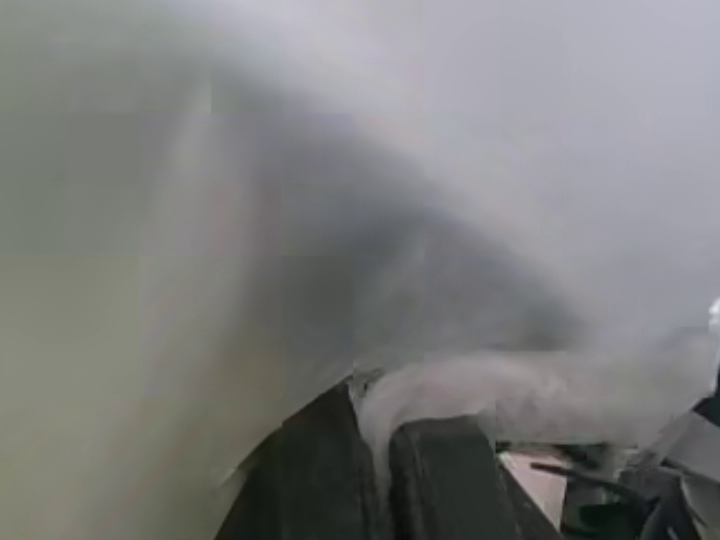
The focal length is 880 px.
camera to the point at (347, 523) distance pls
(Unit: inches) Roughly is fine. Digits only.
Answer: 3
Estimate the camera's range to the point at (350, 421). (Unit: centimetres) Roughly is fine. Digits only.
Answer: 8
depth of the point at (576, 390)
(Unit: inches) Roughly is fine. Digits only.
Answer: 4
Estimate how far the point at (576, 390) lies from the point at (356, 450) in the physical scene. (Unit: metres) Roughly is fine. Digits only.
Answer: 0.03
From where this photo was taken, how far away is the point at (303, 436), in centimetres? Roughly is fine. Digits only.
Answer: 7
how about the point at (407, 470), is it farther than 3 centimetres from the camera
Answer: Yes
